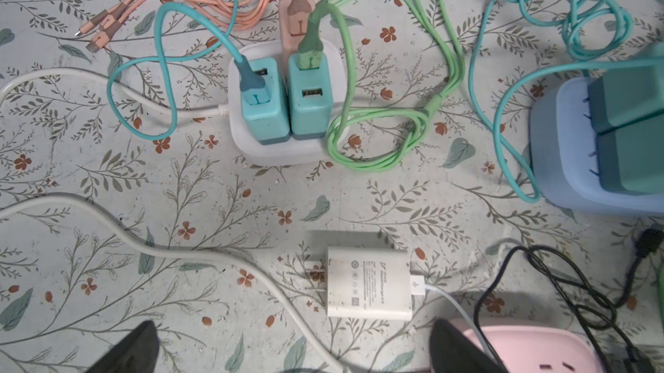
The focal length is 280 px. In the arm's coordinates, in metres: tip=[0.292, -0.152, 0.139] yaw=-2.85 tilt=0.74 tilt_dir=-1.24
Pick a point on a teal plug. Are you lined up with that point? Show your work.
Teal plug: at (310, 83)
Spot straight below the gripper: (296, 295)
Offset right in the picture: about 0.010 m
Offset up in the picture: about 0.125 m
Picture right, in the arm's axes = (cos(yaw), sin(yaw)) = (cos(-2.85), sin(-2.85)) = (-0.958, -0.287)
Picture up, in the arm's axes = (-sin(yaw), cos(yaw)) = (0.287, -0.958)
Move = offset right * picture right + offset up * picture up = 0.010 * (-0.958, -0.287) + 0.125 * (0.287, -0.958) = (0.026, -0.123) m
New position = tip + move = (0.292, -0.152) + (0.026, -0.123) = (0.318, -0.275) m
Length of the move = sqrt(0.026^2 + (-0.123)^2) = 0.126 m
Lined up (within 0.02 m)? 0.126 >= 0.02, so no
